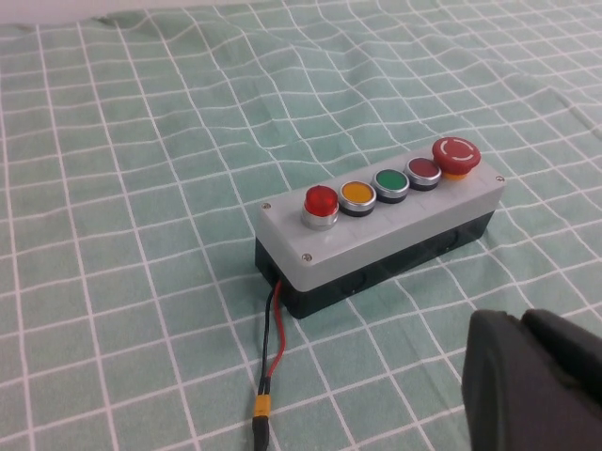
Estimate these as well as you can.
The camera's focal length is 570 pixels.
What distance is point x=328, y=342 from the camera at? In m, please.
Answer:
0.423
Does this frame include the box? Reply YES or NO.
Answer:
YES
I want to know how far point x=395, y=363 is from point x=369, y=373. In m, please.
Answer:
0.022
